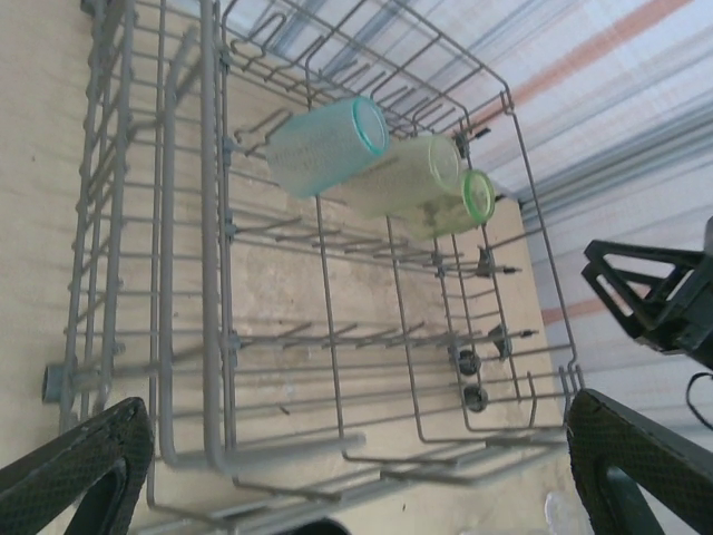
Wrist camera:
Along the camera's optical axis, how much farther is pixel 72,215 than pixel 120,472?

0.251 meters

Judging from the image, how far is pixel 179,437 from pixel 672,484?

0.343 meters

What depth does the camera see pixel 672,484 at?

0.065 meters

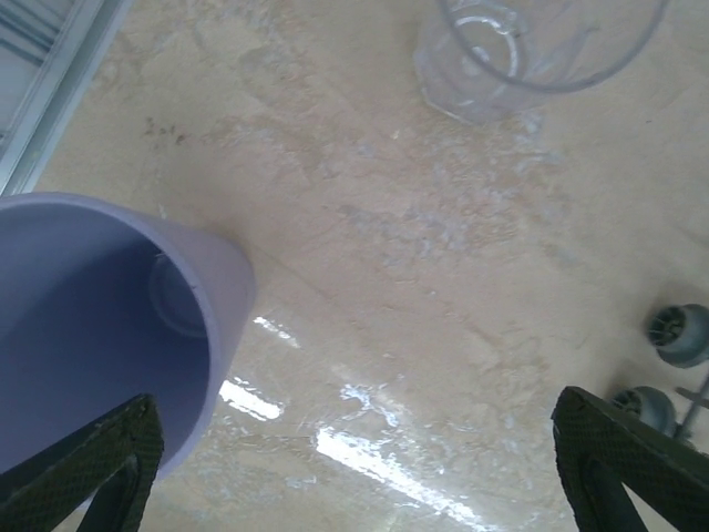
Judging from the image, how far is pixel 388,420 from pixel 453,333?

0.064 meters

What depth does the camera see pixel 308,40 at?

0.232 meters

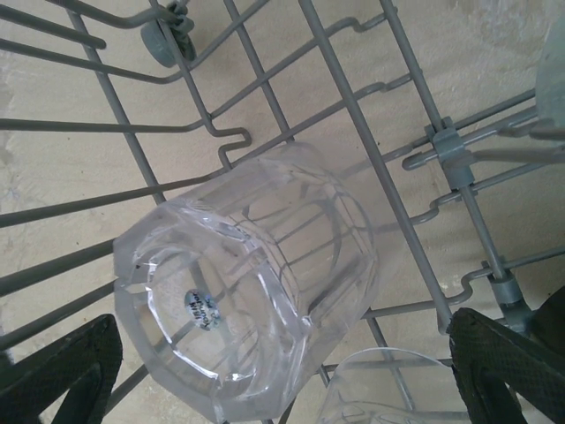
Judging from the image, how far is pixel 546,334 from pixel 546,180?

0.078 meters

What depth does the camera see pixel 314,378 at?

0.237 meters

